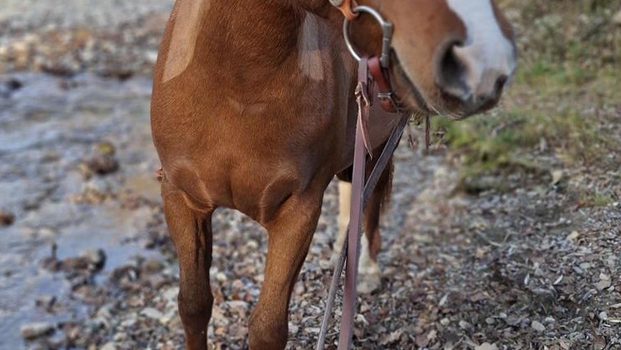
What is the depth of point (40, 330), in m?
4.367
